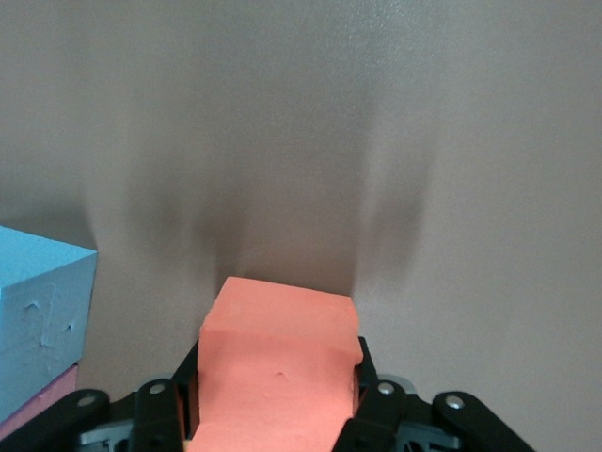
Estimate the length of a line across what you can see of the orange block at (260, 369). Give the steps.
True span ~ 5.5 cm
Edges: (197, 363), (352, 379)
Apparent span = sqrt((352 - 197)**2 + (379 - 363)**2) = 156 px
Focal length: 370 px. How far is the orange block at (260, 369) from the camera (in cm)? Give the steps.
Depth = focal length * true span / apparent span = 370 * 5.5 / 156 = 13.0 cm
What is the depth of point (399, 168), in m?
0.173
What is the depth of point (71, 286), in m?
0.170
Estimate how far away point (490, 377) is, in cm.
18.9
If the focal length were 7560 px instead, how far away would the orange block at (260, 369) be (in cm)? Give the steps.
Depth = focal length * true span / apparent span = 7560 * 5.5 / 156 = 266.5 cm
